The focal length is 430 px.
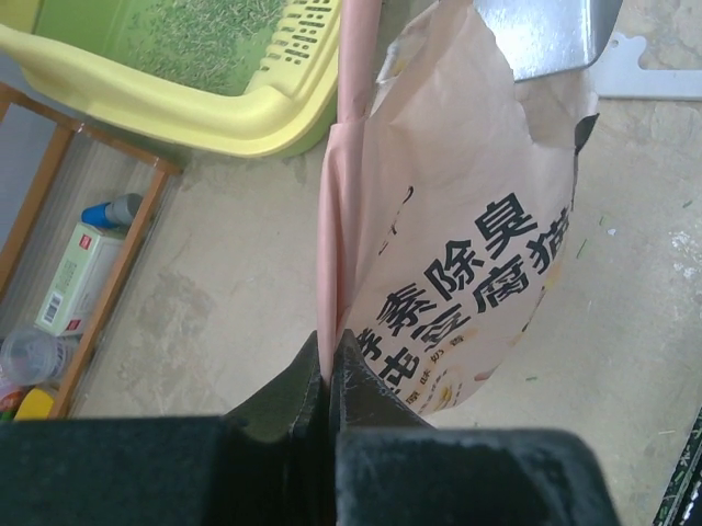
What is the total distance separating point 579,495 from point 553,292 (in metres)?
0.338

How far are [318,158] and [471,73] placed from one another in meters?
0.296

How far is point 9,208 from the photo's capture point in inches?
20.15

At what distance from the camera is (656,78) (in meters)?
0.327

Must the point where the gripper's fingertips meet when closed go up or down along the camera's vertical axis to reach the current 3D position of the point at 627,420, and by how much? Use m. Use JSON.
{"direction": "down", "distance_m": 0.090}

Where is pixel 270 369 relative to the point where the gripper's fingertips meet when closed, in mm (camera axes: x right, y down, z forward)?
(-74, 73, 257)

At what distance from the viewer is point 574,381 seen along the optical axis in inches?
12.91

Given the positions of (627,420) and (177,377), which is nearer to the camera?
(627,420)

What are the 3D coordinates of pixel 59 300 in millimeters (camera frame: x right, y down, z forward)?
(-294, 34, 419)

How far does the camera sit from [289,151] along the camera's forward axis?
0.398 m

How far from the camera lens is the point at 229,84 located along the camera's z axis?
1.486ft

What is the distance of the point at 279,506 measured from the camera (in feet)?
0.175

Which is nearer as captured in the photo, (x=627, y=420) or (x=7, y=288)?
(x=627, y=420)

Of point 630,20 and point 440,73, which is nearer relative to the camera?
point 440,73

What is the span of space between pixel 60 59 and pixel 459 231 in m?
0.357

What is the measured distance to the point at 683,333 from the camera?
0.311 m

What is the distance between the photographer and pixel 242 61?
17.76 inches

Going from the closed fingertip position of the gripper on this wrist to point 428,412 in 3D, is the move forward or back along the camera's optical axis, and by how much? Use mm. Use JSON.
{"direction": "forward", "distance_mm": 75}

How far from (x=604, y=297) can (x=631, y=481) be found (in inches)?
5.34

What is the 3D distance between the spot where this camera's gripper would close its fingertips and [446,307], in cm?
5.3

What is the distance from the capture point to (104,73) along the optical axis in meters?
0.330

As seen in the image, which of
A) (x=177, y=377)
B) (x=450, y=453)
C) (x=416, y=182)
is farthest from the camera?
(x=177, y=377)

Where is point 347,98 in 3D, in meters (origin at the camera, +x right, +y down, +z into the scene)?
(-0.002, -0.043, 0.108)

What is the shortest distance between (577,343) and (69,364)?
487mm

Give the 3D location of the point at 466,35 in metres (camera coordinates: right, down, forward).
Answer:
(0.033, -0.070, 0.129)

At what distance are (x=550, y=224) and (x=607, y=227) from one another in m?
0.201

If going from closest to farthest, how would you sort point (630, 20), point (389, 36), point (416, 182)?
point (416, 182)
point (630, 20)
point (389, 36)
